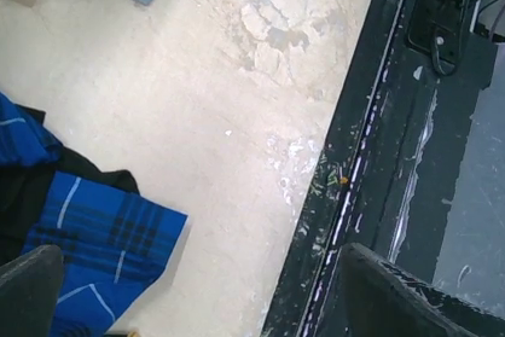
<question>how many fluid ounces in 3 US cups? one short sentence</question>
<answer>3 US cups is 24 US fluid ounces.</answer>
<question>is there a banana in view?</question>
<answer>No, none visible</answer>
<question>How far off are the gripper fingertips from the point located at (376, 126)?</question>
<answer>Something like 405 mm.</answer>
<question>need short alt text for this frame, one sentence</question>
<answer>Blue and black plaid fabric on a worn pale surface beside a scuffed black edge.</answer>
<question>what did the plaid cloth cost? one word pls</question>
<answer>Unknown</answer>
